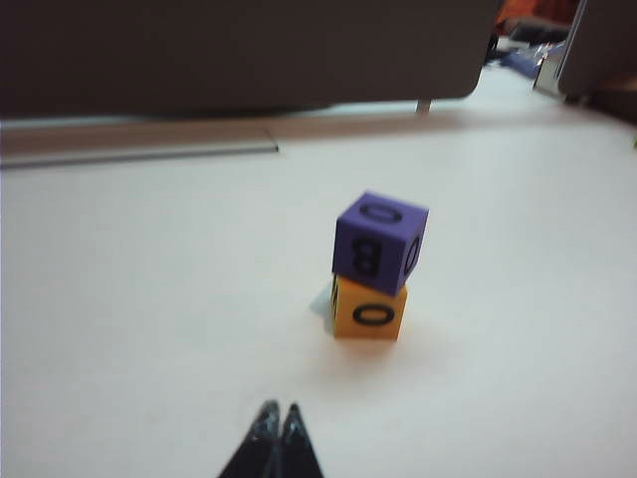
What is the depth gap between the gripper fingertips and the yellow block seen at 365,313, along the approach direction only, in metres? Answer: 0.204 m.
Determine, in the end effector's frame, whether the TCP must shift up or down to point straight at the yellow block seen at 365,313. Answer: Down.
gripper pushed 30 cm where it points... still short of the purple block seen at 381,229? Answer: No.
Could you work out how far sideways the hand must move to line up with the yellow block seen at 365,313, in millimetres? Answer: Right: 36 mm.
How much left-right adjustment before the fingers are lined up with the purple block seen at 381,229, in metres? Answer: Right: 0.044 m.
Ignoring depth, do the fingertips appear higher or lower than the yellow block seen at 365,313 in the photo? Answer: Lower.
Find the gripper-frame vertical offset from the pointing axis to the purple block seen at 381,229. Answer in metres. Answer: Down: 0.061 m.
